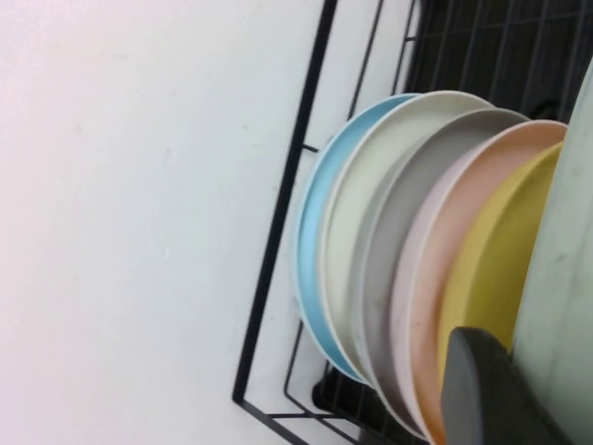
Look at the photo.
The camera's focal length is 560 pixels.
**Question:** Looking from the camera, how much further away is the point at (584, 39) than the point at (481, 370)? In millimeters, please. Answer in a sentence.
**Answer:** Depth difference is 354 mm.

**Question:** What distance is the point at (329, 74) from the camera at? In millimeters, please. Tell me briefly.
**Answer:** About 511 mm.

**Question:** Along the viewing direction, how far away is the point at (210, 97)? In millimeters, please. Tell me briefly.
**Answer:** Depth: 428 mm.

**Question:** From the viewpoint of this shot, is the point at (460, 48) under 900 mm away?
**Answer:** Yep.

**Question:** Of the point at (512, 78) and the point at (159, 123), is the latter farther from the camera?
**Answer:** Nope.

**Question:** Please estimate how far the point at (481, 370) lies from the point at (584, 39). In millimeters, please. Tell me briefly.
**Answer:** Estimated: 443 mm.

